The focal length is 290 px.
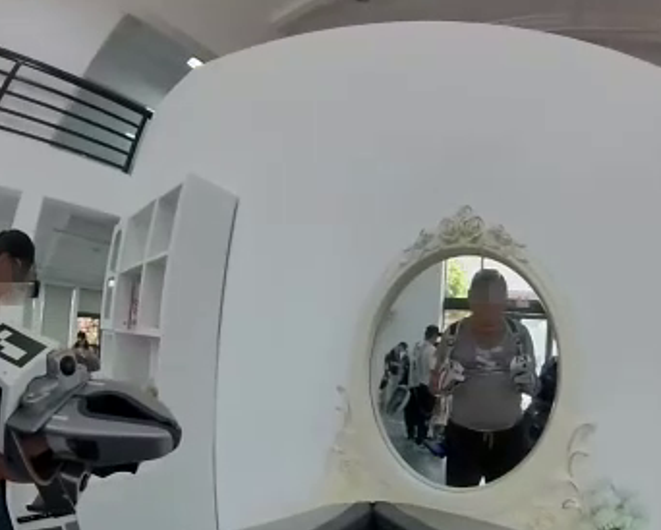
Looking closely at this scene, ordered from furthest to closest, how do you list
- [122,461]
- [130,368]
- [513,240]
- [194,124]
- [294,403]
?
[194,124] → [130,368] → [294,403] → [513,240] → [122,461]

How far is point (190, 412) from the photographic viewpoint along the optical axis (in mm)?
1045

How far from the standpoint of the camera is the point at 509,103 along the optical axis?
707 mm

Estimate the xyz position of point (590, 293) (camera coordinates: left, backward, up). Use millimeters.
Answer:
(-518, -458, -24)

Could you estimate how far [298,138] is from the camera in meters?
1.19

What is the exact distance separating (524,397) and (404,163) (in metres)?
0.69

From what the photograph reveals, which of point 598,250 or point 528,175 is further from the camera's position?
point 528,175

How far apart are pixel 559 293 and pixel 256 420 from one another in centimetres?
101.8

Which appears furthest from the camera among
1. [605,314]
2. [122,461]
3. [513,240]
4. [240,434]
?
[240,434]

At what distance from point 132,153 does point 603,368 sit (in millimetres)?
3895

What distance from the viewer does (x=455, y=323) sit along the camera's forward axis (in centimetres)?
62.6

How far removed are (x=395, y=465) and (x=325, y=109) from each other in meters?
1.24

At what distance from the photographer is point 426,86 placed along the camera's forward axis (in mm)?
895

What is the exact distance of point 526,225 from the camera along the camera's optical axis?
57.9cm

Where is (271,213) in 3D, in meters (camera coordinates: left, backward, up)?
(0.224, -1.159, 0.198)

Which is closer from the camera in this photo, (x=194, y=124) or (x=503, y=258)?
(x=503, y=258)

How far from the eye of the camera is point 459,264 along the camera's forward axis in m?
0.66

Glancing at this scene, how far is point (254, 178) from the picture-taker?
1.31 m

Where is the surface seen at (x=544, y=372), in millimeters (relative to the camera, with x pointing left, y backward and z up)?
(-439, -474, -199)

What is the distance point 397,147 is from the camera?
2.852 feet

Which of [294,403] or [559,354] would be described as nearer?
[559,354]

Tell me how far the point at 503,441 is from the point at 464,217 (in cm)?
51.6

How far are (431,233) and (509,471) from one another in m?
0.58
